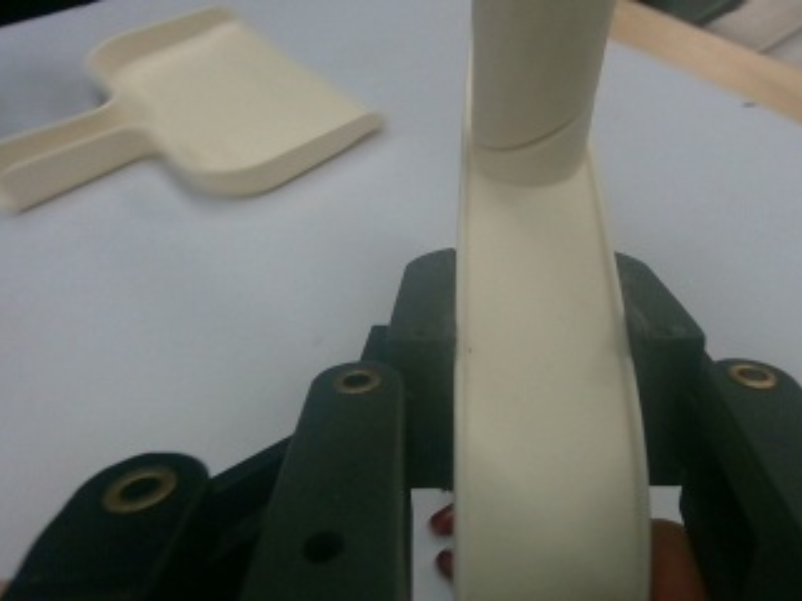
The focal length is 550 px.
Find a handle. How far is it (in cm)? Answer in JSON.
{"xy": [31, 166], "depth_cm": 25.4}
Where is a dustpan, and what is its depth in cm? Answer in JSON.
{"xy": [216, 106], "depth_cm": 31.8}
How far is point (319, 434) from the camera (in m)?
0.06
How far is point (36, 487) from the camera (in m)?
0.18
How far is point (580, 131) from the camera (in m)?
0.10
